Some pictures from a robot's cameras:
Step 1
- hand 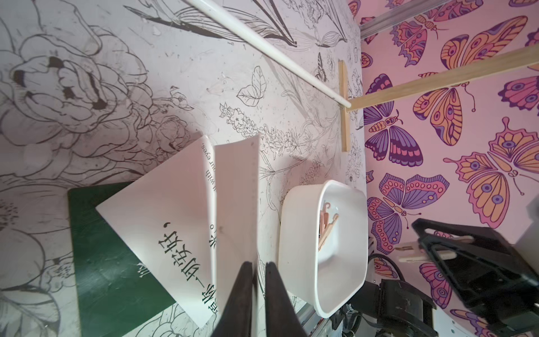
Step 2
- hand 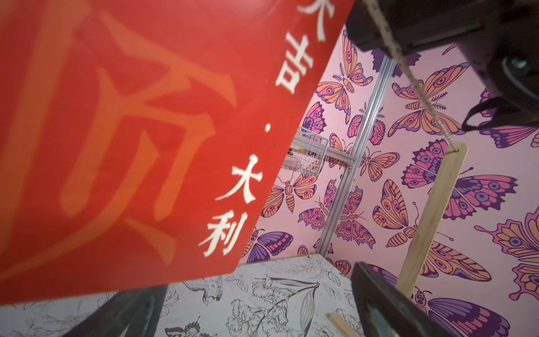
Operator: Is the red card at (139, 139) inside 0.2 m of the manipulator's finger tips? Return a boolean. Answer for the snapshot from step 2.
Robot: True
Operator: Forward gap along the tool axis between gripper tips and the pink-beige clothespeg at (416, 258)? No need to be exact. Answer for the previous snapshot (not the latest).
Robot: 0.10 m.
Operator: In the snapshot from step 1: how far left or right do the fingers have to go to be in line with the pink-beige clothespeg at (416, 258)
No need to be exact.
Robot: Right: 0.20 m.
